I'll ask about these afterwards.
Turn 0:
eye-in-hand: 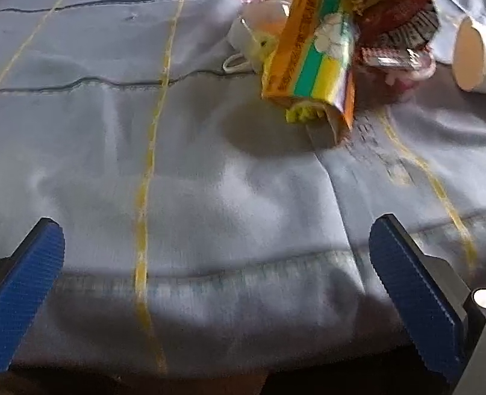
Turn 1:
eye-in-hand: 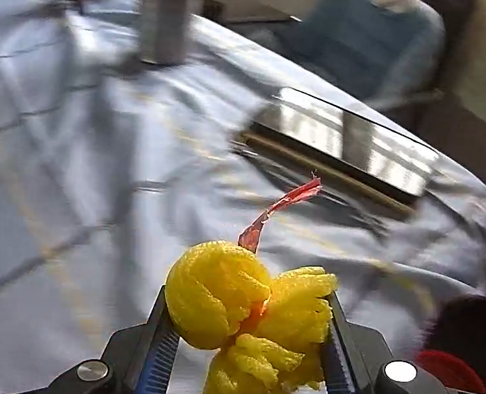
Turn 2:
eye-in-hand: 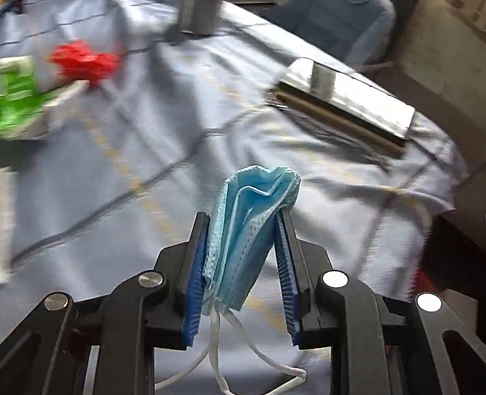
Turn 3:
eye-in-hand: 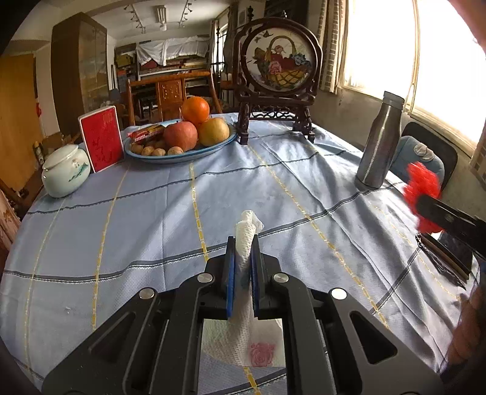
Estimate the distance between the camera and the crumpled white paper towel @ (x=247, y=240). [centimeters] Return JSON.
{"value_cm": 11.2}
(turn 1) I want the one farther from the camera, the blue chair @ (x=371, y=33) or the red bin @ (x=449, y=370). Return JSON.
{"value": "blue chair"}
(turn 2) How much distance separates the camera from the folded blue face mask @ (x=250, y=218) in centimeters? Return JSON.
{"value_cm": 12.0}
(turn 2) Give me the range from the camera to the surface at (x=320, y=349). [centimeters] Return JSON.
{"value_cm": 16.8}
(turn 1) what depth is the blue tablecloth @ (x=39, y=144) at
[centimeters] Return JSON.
{"value_cm": 30.7}
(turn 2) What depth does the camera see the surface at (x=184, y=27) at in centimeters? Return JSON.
{"value_cm": 39.3}
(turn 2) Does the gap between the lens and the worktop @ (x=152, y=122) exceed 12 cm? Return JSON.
{"value": true}
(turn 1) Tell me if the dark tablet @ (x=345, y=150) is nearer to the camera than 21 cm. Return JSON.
{"value": false}
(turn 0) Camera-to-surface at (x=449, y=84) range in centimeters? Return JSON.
{"value_cm": 26.3}
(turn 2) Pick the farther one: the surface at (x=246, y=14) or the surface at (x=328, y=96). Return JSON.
{"value": "surface at (x=246, y=14)"}
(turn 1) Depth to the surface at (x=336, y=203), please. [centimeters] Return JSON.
{"value_cm": 29.6}
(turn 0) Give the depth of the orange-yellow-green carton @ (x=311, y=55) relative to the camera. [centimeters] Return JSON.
{"value_cm": 20.4}
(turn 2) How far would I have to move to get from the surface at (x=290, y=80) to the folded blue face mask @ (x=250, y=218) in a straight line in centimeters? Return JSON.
{"value_cm": 25.8}
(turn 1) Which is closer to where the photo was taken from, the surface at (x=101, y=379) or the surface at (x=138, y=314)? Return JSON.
{"value": "surface at (x=101, y=379)"}
